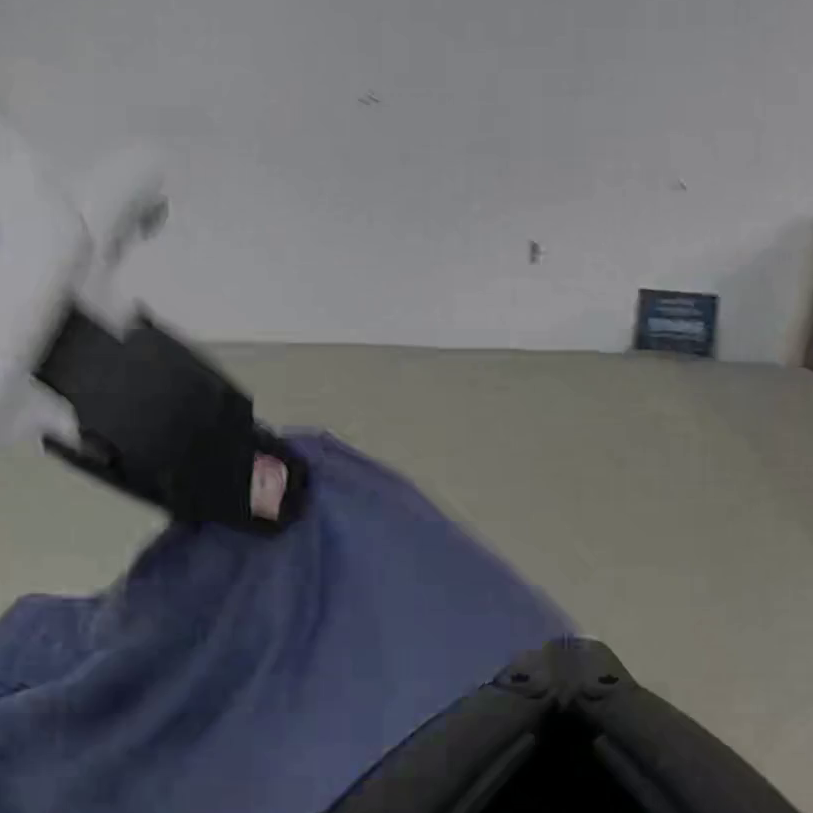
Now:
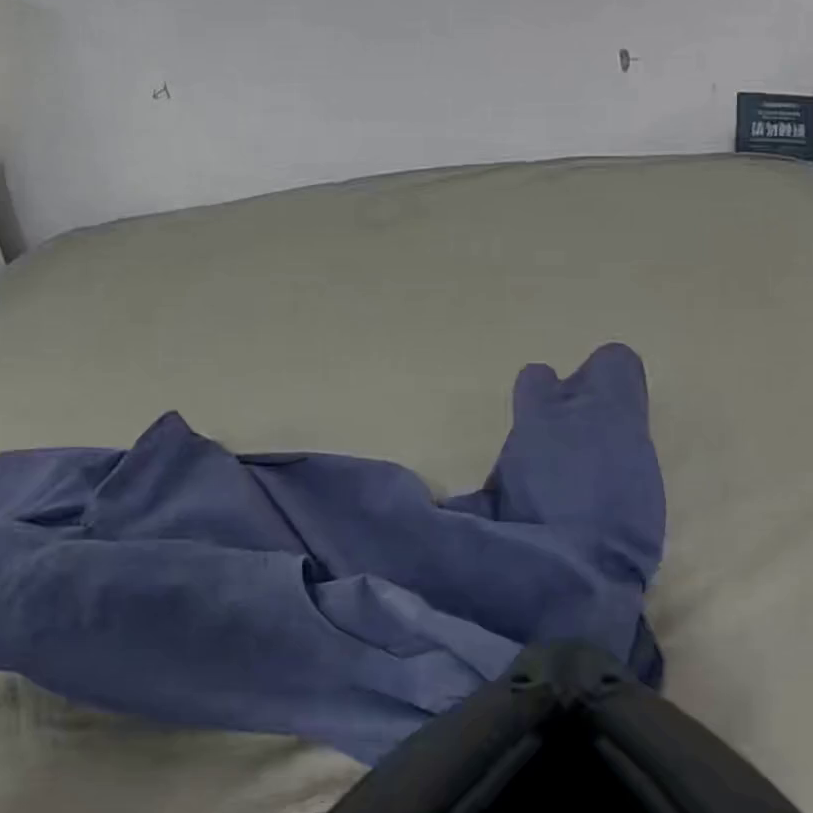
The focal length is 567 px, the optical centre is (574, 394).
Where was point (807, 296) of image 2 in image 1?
[682, 536]
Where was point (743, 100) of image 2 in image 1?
[644, 296]
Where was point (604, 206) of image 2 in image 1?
[496, 416]
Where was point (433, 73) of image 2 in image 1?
[349, 248]
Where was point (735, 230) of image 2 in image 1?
[620, 453]
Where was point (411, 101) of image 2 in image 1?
[325, 273]
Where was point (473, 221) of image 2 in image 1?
[367, 423]
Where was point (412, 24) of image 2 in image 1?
[334, 196]
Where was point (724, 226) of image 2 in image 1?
[610, 447]
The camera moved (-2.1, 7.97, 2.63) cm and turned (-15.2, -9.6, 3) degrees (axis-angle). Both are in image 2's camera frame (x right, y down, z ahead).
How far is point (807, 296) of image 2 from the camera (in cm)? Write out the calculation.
In image 1: (682, 536)
Lens distortion: too large to triangulate
Depth ≈ 49.9 cm
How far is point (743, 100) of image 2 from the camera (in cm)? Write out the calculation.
In image 1: (644, 296)
Lens distortion: too large to triangulate
Depth ≈ 99.8 cm
